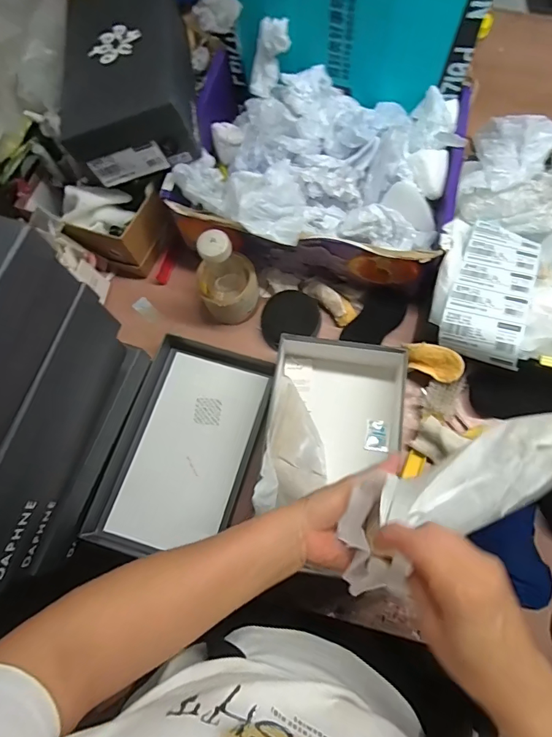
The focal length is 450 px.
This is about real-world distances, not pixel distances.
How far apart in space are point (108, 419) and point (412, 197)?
0.522 metres

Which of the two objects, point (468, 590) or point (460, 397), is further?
point (460, 397)

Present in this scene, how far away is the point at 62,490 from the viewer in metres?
0.561

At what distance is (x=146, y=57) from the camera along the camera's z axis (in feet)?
1.947

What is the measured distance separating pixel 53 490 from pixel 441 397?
51.8 cm

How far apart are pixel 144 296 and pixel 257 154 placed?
29.1 centimetres

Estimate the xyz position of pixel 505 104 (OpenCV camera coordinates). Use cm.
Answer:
(46.9, -53.9, 87.0)

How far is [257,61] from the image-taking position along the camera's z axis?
2.168ft

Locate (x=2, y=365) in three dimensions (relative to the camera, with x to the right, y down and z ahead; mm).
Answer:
(-218, -3, 366)

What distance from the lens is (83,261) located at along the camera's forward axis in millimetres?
692

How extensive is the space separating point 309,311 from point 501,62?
677 millimetres

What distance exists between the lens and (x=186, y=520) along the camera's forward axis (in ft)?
2.062

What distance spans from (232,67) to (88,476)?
66.9 centimetres

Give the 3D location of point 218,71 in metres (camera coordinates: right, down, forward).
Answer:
(-0.089, -0.465, 0.686)

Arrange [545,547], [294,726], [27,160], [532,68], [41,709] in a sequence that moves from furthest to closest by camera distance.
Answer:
[532,68]
[27,160]
[545,547]
[294,726]
[41,709]

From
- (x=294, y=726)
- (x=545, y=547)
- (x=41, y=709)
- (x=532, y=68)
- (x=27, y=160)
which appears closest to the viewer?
(x=41, y=709)

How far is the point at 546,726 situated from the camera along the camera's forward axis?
0.264 metres

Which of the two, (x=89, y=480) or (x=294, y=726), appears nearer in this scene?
(x=294, y=726)

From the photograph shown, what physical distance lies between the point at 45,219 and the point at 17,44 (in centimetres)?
24.4

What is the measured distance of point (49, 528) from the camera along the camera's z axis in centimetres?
55.1

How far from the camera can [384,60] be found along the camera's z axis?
2.045ft

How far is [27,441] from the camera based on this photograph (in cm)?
41.5

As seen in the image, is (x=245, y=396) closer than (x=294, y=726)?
No
